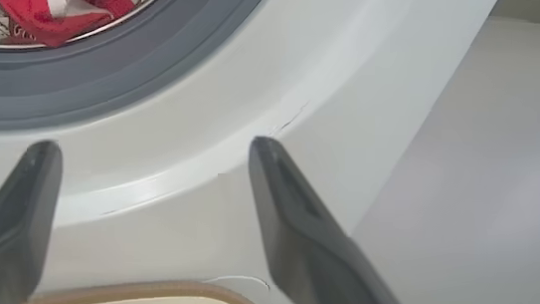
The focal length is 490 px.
1. how far past point (x=159, y=91) is point (x=217, y=240), depth-wise
No need to be exact. Tell me briefly.
About 105 millimeters further away.
2. Give me the direct distance from point (x=159, y=91) to point (x=217, y=240). No need to be exact. Tell me briefly.
Somewhere around 151 millimeters.
3. What is the distance between point (x=22, y=4) and point (x=419, y=23), measured point to point? No need to be exact. Tell me briefly.
Somewhere around 251 millimeters.
4. Which of these two is further from the camera: point (x=22, y=4), point (x=451, y=122)? Tell me briefly.
I'd go with point (x=451, y=122).
5. what depth is point (x=114, y=290) at
No need to be exact. Tell me briefly.
Looks like 398 millimeters.
6. So how much further back is point (x=531, y=228) than point (x=419, y=23), then? No need to be exact. Tell me briefly.
Point (x=531, y=228) is 523 millimeters farther back.
7. how far is point (x=114, y=290) from point (x=531, y=228) in real life
No need to be exact. Tell me briefly.
That's roughly 652 millimeters.
